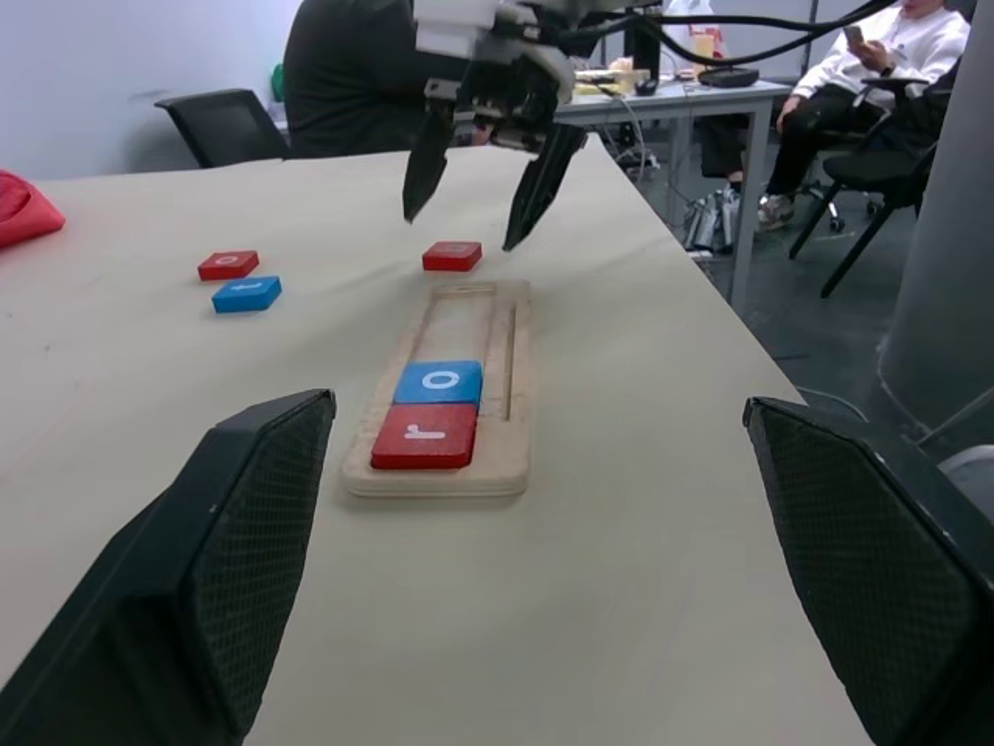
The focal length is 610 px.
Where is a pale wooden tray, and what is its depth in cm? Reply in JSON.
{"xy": [488, 314], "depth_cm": 29.1}
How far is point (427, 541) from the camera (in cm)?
17.2
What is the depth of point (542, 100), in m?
0.304
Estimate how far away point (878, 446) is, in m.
0.073
